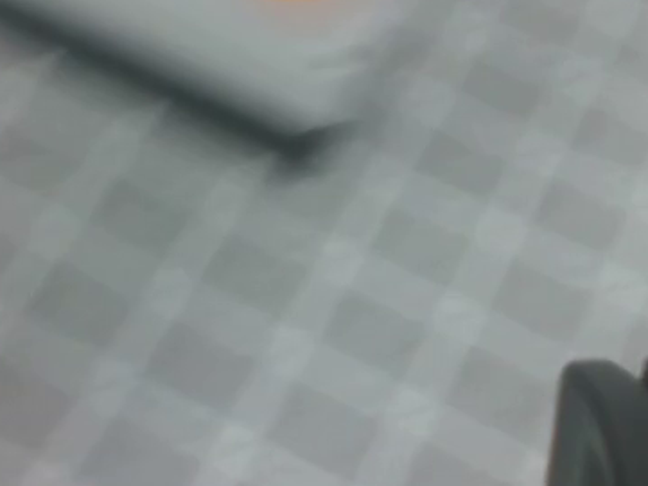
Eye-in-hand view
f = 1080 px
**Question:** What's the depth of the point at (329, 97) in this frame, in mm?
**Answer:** 370

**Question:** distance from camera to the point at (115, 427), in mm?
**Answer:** 350

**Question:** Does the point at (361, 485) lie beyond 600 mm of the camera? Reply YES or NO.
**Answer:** NO

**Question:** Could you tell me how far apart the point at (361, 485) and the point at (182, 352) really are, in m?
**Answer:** 0.074

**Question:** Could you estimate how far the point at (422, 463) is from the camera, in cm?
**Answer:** 36.3

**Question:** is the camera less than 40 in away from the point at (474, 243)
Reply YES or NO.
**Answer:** YES

